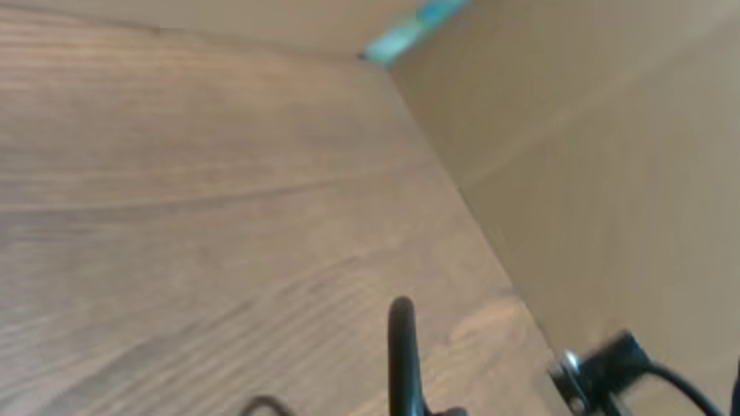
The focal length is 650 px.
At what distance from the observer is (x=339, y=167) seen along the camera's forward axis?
0.711 metres

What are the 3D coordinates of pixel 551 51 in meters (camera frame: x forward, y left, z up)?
(0.850, -0.237, 0.204)

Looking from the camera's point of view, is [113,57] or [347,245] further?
[347,245]

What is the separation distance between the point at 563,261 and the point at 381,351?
0.388m

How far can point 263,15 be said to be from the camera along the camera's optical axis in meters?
0.678

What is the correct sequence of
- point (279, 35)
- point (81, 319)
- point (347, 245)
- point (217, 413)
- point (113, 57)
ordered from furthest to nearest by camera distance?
1. point (279, 35)
2. point (347, 245)
3. point (113, 57)
4. point (217, 413)
5. point (81, 319)

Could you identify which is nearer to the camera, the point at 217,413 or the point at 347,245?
the point at 217,413

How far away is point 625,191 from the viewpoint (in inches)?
32.52

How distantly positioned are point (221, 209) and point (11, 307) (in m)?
0.195

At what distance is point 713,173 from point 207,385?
2.135 ft

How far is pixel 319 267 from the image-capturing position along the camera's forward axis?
59.1cm

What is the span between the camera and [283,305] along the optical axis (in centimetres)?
52.7

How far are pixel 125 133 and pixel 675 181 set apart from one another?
63.8 centimetres

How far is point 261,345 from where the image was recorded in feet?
1.592

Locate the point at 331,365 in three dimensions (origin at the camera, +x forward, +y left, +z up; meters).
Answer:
(0.532, 0.032, -0.130)

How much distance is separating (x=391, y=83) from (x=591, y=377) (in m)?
0.725

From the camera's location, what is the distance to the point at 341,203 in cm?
67.5

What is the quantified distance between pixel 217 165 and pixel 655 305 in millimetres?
594

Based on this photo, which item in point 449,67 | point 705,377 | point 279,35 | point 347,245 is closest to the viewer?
point 347,245

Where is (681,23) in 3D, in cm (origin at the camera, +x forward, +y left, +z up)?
(77.2, -37.4, 22.2)

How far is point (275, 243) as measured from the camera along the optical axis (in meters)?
0.562

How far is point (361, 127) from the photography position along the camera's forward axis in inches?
31.64
